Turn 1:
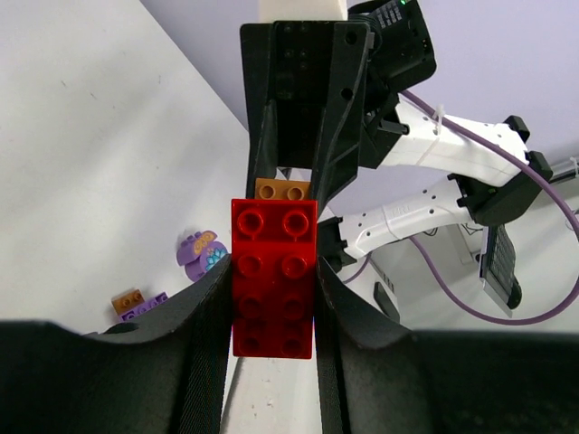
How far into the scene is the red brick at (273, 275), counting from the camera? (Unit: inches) About 5 inches
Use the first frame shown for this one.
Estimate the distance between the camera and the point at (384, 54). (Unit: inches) About 11 inches
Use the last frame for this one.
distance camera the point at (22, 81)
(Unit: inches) About 16 inches
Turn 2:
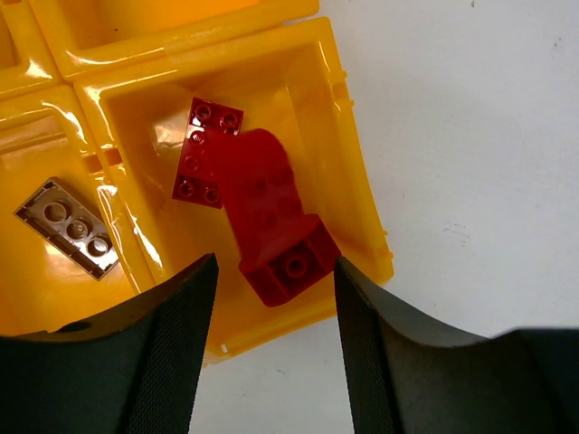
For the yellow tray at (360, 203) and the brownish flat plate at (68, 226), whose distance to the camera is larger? The brownish flat plate
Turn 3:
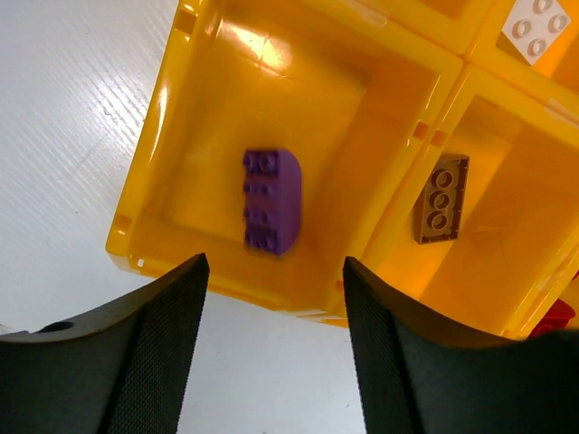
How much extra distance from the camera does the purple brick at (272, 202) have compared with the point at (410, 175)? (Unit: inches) About 2 inches
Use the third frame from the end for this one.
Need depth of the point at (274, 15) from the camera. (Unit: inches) About 9 inches
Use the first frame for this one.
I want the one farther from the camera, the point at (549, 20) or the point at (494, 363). The point at (549, 20)
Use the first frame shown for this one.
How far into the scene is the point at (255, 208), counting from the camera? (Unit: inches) About 5 inches
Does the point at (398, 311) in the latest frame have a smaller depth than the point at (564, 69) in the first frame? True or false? True
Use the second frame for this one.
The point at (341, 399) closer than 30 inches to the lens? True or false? True
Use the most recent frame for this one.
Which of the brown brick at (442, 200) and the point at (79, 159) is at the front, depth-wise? The point at (79, 159)
